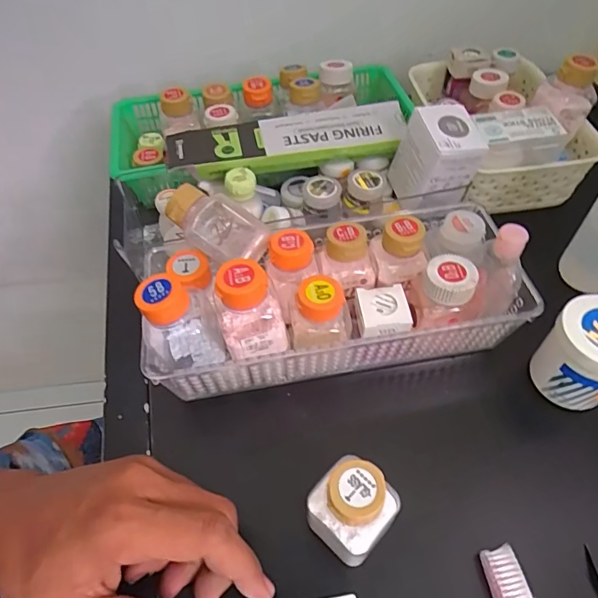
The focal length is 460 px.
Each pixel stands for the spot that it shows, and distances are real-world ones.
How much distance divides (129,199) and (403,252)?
0.24m

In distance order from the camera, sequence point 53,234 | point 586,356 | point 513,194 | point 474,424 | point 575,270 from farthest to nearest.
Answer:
1. point 53,234
2. point 474,424
3. point 513,194
4. point 575,270
5. point 586,356

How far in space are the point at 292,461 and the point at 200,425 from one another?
88mm

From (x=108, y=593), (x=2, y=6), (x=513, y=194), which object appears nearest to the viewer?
(x=108, y=593)

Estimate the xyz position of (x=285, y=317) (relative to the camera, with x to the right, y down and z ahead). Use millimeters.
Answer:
(-11, 14, 358)

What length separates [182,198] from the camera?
0.31 m

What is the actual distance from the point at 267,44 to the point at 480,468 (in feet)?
1.60

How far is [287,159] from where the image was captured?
1.254ft

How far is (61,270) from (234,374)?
1.825 feet

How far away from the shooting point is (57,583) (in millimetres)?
225

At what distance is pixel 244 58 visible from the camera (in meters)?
0.47

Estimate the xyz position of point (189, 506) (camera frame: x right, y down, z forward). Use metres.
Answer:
(-0.057, 0.107, 0.239)

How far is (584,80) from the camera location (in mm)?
405

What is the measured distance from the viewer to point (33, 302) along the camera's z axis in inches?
31.74

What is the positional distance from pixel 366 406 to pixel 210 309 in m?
0.14

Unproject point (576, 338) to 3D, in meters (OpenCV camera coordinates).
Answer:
(0.172, 0.025, 0.286)

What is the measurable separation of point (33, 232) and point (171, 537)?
1.929 ft

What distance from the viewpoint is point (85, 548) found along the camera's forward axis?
22.3cm

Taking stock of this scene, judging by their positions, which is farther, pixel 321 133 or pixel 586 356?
pixel 321 133

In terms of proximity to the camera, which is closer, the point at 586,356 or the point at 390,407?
the point at 586,356

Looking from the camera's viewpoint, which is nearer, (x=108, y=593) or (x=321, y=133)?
(x=108, y=593)

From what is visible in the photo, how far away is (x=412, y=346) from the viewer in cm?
32.4

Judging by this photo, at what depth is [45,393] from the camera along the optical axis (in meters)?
1.01
